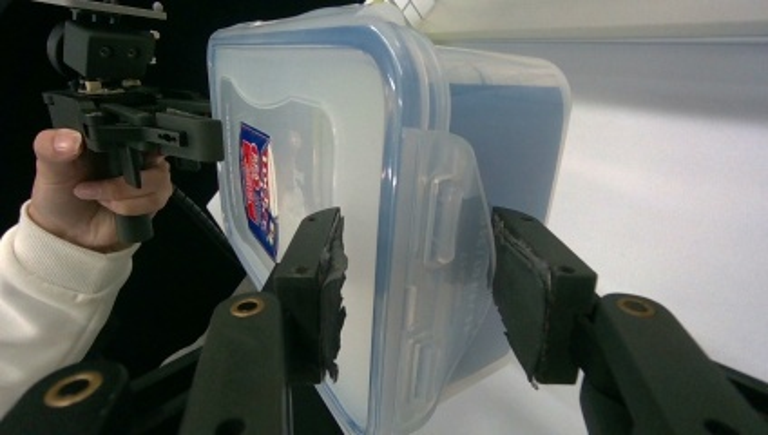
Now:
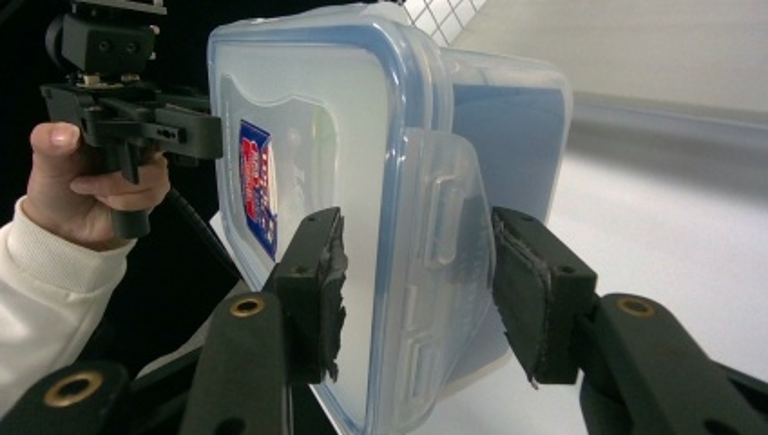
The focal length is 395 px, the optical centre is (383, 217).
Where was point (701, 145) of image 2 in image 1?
[710, 68]
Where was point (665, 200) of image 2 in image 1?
[670, 130]
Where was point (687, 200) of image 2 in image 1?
[694, 127]
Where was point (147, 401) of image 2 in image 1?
on the gripper
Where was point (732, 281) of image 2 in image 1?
[747, 208]
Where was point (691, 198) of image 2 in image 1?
[698, 125]
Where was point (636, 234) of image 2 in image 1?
[639, 170]
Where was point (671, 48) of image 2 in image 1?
out of view
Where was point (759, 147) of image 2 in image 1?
out of view
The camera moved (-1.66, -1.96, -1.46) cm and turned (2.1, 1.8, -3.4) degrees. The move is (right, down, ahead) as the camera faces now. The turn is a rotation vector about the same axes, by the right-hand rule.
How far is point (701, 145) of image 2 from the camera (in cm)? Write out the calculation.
In image 1: (710, 68)
Lens distortion: small
With the camera's turn undone = (710, 68) rotated by (-2.1, -1.8, 3.4) degrees = (693, 106)
Disparity in y = 106 - 145 = -39 px
Pixels from centre = 106 - 217 = -111 px
Depth = (focal length * move down - pixels from centre * move ahead) / disparity = (395 * (-1.96) - (-111) * (-1.46)) / (-39) = (-774.2 - 162.06) / (-39) = -936.26 / (-39) = 24.0 cm
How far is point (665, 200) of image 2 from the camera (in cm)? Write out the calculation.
In image 1: (670, 130)
Lens distortion: small
With the camera's turn undone = (670, 130) rotated by (-2.1, -1.8, 3.4) degrees = (654, 163)
Disparity in y = 163 - 200 = -37 px
Pixels from centre = 163 - 217 = -54 px
Depth = (focal length * move down - pixels from centre * move ahead) / disparity = (395 * (-1.96) - (-54) * (-1.46)) / (-37) = (-774.2 - 78.84) / (-37) = -853.04 / (-37) = 23.1 cm
